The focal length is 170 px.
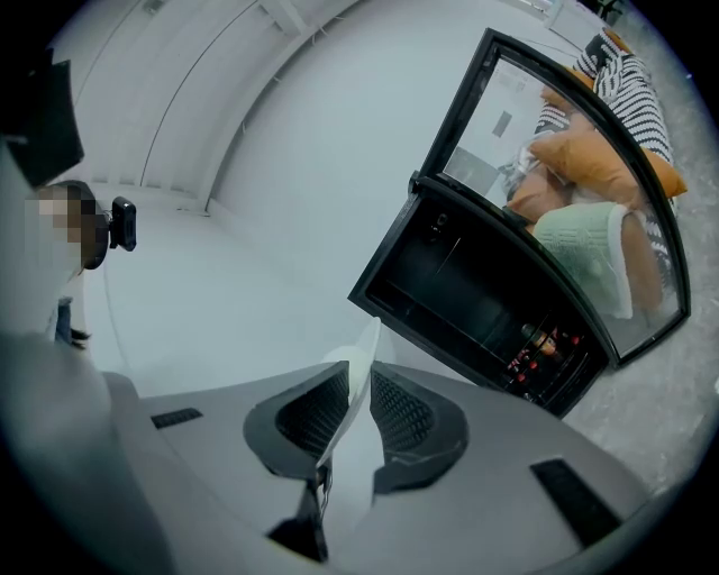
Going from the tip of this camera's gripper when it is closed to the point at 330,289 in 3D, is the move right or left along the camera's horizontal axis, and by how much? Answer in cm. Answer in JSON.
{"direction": "left", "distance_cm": 16.2}

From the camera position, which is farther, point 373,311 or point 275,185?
point 275,185

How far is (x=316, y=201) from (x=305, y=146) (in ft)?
1.386

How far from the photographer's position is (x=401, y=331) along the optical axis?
44.0 centimetres

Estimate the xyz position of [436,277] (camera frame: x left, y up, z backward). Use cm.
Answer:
(-32.9, 2.3, -68.6)

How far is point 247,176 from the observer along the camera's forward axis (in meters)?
1.069

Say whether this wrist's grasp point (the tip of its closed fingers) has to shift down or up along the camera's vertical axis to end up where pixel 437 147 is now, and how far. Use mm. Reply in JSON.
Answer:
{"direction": "up", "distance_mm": 326}

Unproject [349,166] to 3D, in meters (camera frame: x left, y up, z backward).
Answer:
(0.053, 0.670, -0.863)

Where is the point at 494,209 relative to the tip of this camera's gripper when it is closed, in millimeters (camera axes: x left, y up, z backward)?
(-302, 214, -188)

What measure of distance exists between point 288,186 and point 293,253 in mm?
450

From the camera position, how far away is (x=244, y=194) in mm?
1094

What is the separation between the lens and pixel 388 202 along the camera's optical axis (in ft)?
2.774

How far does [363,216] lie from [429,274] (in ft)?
1.560

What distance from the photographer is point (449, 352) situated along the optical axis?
43.1 centimetres

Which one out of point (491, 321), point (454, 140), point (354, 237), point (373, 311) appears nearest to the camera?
point (454, 140)

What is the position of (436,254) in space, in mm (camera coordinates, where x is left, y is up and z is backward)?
(-324, 122, -671)

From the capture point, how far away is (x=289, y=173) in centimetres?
97.1

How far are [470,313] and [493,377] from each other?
0.301m

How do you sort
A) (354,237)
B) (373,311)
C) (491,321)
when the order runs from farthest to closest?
(354,237) > (491,321) > (373,311)

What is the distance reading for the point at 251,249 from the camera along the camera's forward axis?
112.5cm

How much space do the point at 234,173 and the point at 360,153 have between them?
112.8 centimetres

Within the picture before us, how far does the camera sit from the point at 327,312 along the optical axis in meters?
0.972

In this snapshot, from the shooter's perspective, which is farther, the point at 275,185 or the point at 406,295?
the point at 275,185

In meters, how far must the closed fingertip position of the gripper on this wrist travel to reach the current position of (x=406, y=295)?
0.656

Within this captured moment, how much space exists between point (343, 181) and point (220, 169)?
126.2 cm

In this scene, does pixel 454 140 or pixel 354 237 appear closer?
pixel 454 140

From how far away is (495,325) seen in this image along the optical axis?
0.634 m
